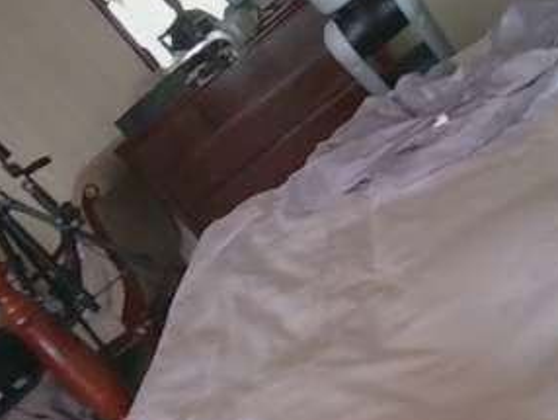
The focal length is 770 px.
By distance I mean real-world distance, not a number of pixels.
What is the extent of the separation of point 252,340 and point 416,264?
0.305 metres

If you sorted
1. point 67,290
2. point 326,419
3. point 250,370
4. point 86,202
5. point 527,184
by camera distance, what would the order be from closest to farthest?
1. point 326,419
2. point 527,184
3. point 250,370
4. point 67,290
5. point 86,202

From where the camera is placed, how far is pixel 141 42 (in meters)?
3.678

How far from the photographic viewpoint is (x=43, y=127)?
391.5cm

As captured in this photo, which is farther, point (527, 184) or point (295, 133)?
point (295, 133)

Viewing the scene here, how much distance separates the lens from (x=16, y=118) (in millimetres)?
3906

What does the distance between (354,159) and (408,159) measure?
0.556ft

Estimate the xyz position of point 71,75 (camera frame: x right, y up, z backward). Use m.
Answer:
(-0.986, 0.632, -3.814)

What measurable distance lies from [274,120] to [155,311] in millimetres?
990

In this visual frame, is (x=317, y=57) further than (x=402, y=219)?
Yes

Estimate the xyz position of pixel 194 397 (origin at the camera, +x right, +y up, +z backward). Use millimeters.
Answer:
(-120, -266, -1072)

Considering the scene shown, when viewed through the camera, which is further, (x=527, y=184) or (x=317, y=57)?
(x=317, y=57)

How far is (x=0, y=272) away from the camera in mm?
1536

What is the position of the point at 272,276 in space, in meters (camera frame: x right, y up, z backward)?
(-0.010, -0.115, -1.304)

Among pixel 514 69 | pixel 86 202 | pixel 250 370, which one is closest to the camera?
pixel 250 370

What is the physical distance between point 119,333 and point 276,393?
8.682 feet

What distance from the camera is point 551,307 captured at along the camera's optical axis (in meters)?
0.673

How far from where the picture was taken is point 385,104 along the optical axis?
1.511m

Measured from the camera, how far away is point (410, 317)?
2.729ft

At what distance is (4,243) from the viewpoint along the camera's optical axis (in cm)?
225.2

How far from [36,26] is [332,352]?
10.744 ft

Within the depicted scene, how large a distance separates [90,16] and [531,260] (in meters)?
3.297

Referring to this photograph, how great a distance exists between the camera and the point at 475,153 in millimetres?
1143
